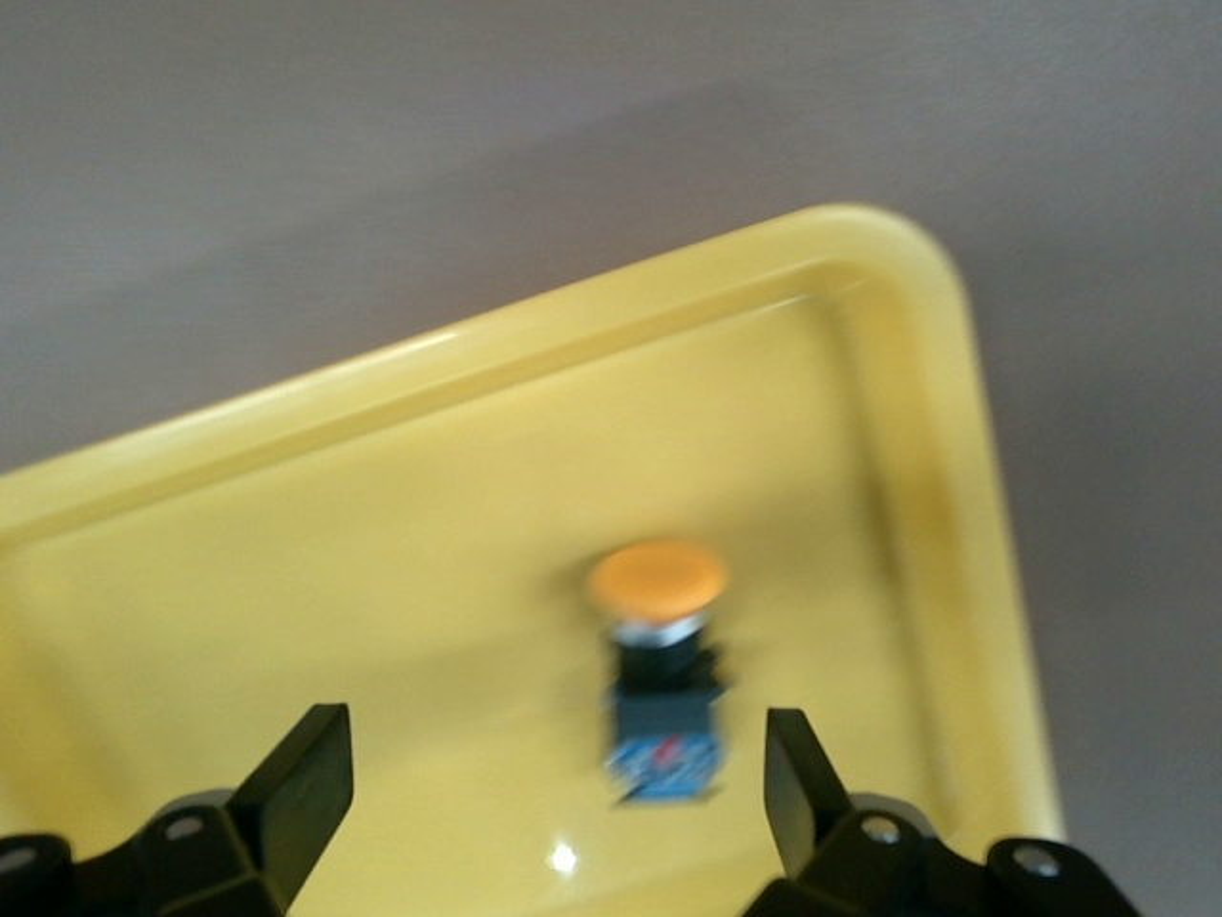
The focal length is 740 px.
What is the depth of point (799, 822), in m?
0.123
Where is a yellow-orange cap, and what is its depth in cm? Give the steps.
Position in the image: (655, 581)
Endpoints: (589, 582), (726, 582)
Size in pixels = 726 - 589 = 137 px
Physical size ≈ 4.2 cm
Depth = focal length × physical size / size in pixels = 740 × 4.2 / 137 = 22.7 cm
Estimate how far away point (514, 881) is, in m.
0.276
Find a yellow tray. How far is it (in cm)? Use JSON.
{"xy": [371, 533], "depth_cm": 23.8}
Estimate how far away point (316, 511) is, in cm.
23.6
